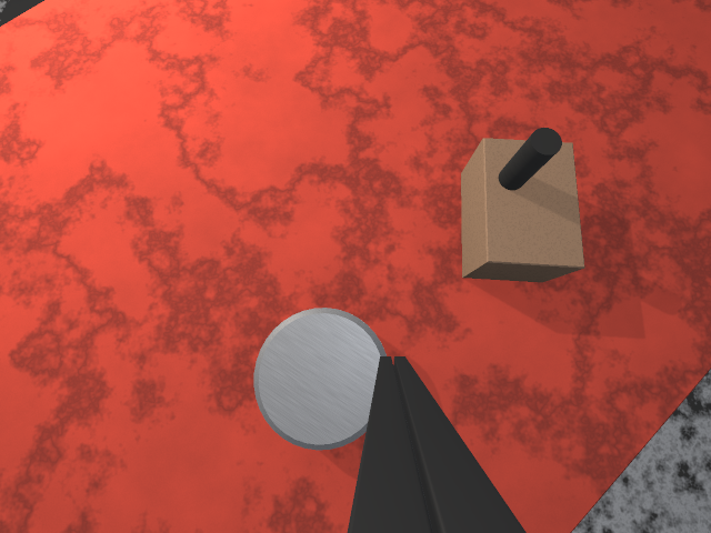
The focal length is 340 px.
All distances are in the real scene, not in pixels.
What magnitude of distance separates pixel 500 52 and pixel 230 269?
301 mm

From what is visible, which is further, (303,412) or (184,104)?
(184,104)

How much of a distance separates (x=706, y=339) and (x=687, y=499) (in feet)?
2.916

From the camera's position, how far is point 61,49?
1.000 ft

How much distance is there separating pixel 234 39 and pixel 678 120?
394 mm

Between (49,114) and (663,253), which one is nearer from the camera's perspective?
(663,253)

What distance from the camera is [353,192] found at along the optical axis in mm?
274

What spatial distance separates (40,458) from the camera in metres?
0.229

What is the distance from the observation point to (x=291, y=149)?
0.283 metres

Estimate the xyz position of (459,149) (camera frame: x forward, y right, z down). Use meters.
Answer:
(0.283, 0.087, -0.098)

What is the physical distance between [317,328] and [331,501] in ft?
0.382

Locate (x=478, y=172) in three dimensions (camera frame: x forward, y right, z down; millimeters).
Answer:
(236, 85, -65)

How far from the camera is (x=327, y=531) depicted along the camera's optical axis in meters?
0.220

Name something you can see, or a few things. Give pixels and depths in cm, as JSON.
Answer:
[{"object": "cylinder", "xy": [530, 158], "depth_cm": 18.7}, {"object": "can", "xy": [318, 378], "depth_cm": 20.8}, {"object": "box", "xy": [520, 218], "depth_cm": 21.6}]

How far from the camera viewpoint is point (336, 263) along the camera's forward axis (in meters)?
0.261

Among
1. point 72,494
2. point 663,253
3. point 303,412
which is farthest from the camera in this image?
point 663,253

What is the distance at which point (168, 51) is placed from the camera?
12.00 inches

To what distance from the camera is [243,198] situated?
0.895ft
